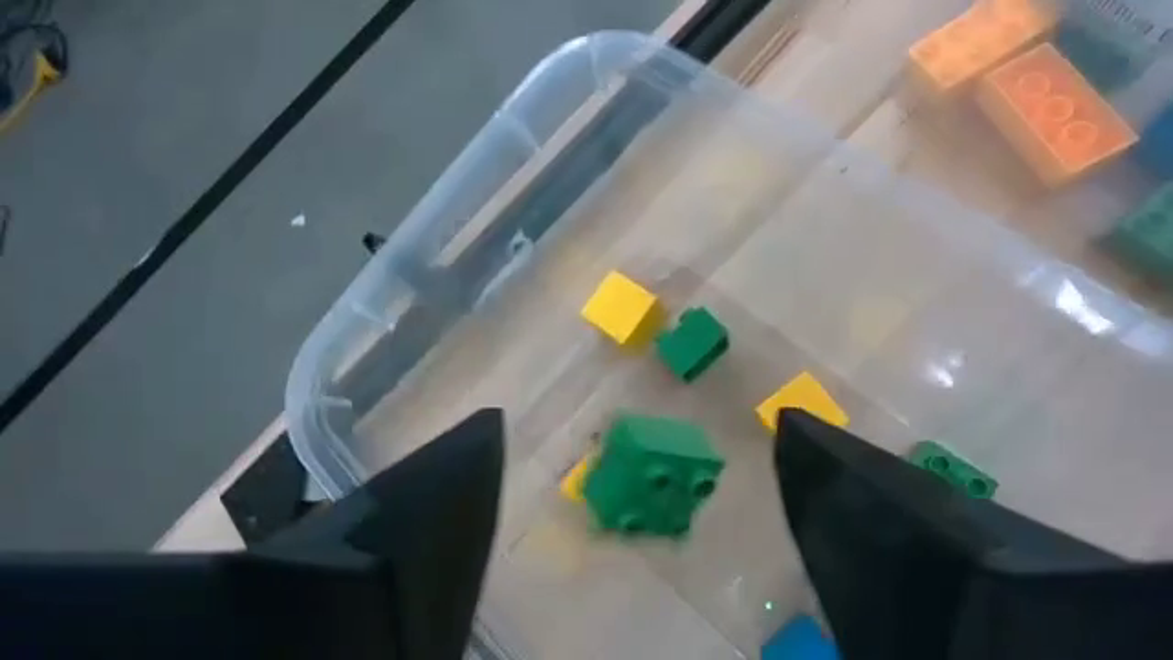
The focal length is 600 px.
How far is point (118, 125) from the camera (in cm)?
183.3
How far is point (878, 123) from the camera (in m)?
0.322
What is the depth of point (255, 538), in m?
0.345
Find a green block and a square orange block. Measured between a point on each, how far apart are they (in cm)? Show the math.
Green block: at (690, 345), depth ≈ 30.2 cm
Square orange block: at (1069, 134), depth ≈ 27.7 cm
Offset across the image ≈ 20.2 cm
Depth offset = 30.2 − 27.7 = 2.5 cm
Straight-line distance = √(offset across the image² + depth offset²) = √(20.2² + 2.5²) = 20.4 cm
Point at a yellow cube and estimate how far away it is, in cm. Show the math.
Location: (620, 310)
Edges: (608, 334), (642, 288)
Span in pixels = √((642 − 608)² + (334 − 288)²) = 57 px
True span ≈ 2.9 cm
Distance = focal length × true span ÷ span in pixels = 600 × 2.9 ÷ 57 = 30.5 cm
